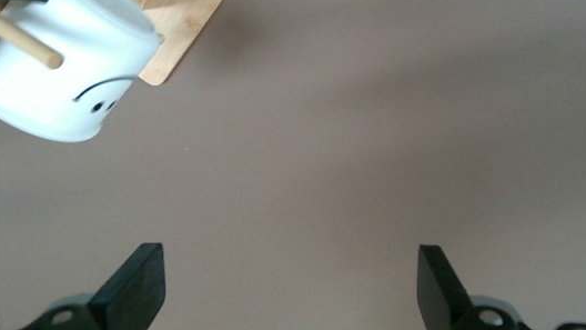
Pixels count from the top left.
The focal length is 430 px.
Tell me whether the cup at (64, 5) is left or right of the end effector.
Answer:
left
How far ahead of your fingertips is the cup, counting only the way the gripper faces (m)? Leave out the unit.
Answer:
0.081
Does pointing the jaws straight at the cup require an upward or a downward shift in the gripper camera image?
Answer:
up
